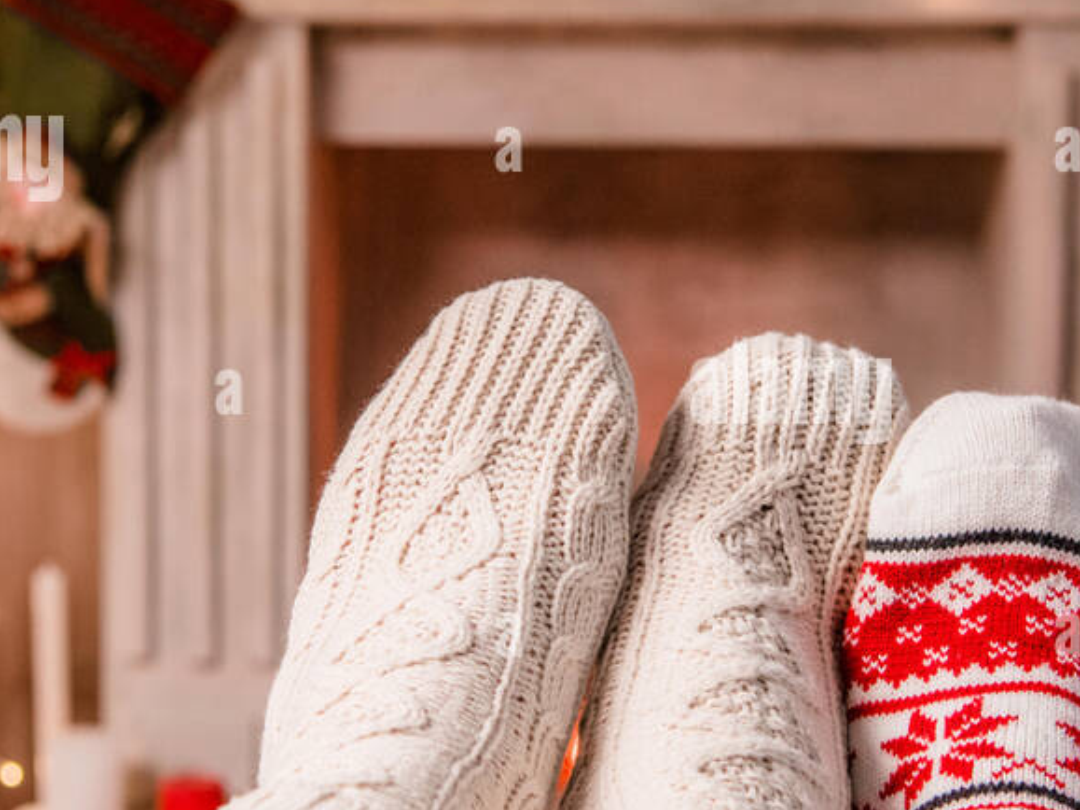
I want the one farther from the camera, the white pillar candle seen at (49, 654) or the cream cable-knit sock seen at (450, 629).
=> the white pillar candle
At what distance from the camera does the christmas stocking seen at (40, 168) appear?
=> ~145.3 centimeters
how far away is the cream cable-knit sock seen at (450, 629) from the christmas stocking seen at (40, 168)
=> ~95.5 centimeters
